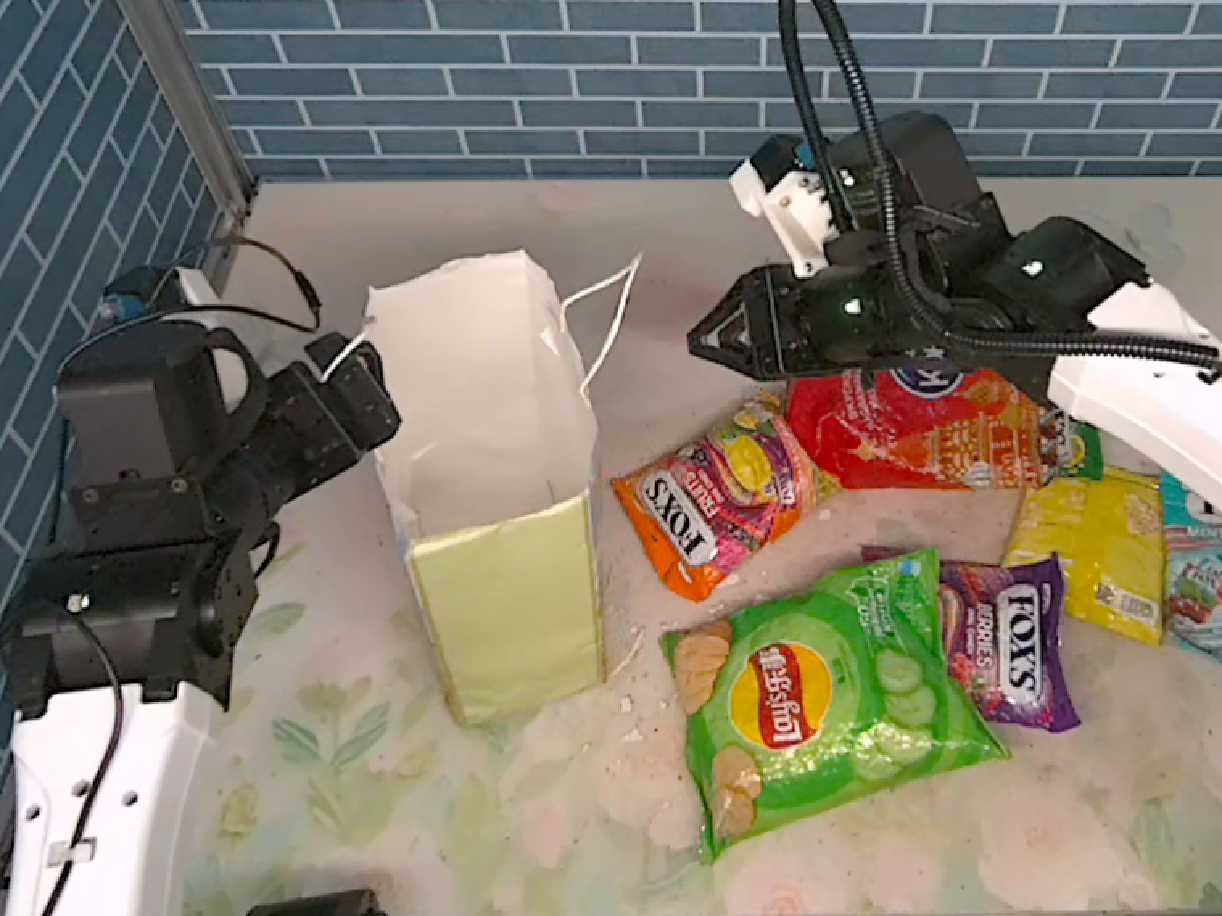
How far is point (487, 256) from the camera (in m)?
0.825
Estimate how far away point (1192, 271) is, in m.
1.176
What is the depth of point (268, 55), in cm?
114.8
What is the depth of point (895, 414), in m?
0.975
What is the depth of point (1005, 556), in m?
0.958
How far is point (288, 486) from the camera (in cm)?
62.5
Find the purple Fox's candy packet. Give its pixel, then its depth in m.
(1002, 620), 0.884 m
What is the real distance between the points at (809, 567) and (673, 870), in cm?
24.8
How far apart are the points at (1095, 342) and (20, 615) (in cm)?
46.9
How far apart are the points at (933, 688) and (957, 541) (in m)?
0.171
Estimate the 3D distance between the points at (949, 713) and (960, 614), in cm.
9.6
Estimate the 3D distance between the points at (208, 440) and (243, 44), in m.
0.688
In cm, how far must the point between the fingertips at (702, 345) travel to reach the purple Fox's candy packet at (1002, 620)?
32.1
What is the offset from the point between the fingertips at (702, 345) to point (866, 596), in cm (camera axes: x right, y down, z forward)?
11.6, 18.7, 8.7
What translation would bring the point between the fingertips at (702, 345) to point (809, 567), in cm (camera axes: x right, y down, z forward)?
7.8, 18.9, 18.7
